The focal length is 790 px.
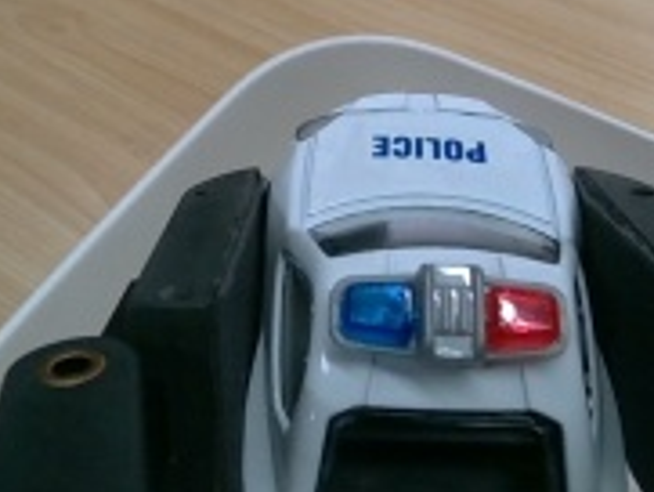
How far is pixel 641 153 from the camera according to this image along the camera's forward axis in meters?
0.164

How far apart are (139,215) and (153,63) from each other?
230 mm

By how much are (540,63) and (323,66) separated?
0.220 meters

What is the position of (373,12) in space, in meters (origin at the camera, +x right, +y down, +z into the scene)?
(0.024, -0.117, 0.385)

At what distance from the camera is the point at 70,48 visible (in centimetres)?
37.4

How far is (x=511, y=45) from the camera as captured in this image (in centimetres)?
37.3

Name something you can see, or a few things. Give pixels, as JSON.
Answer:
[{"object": "toy car", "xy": [424, 298]}]

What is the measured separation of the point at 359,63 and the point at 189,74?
7.99 inches

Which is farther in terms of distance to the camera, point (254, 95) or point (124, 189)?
point (124, 189)

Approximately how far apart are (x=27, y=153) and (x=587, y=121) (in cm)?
25.9

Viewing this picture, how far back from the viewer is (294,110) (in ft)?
0.602

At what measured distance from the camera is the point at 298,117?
0.186m

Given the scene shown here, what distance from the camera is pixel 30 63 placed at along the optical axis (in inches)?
14.54

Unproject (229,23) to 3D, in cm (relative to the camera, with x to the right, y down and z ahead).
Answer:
(-4.8, -11.0, 38.2)

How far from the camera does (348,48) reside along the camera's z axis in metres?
0.176

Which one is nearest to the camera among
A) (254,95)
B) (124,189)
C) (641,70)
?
(254,95)

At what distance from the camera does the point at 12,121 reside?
0.353 m

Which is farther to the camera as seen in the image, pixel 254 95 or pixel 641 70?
pixel 641 70
